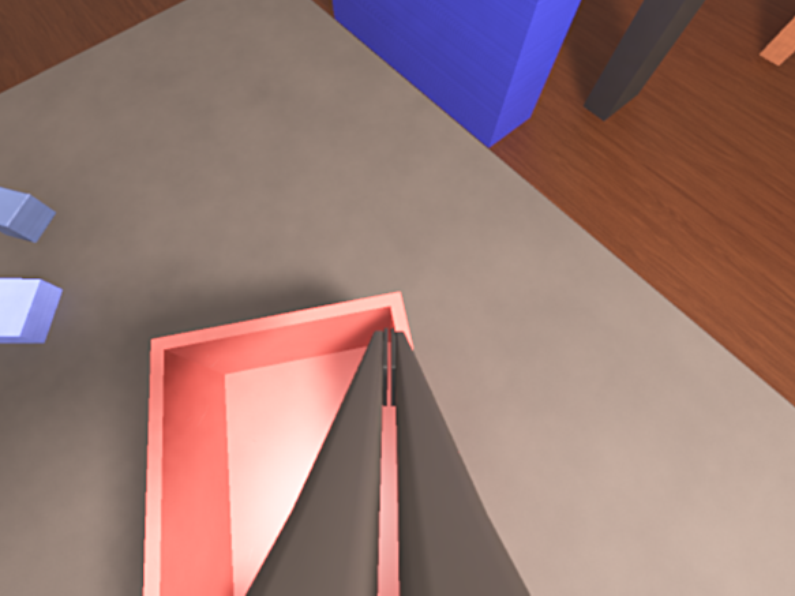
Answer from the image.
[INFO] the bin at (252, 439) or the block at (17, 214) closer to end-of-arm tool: The bin
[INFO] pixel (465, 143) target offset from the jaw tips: 2.5 in to the right, 1.4 in up and 10.3 in forward
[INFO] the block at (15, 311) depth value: 10.9 in
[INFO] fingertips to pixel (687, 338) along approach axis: 5.7 in
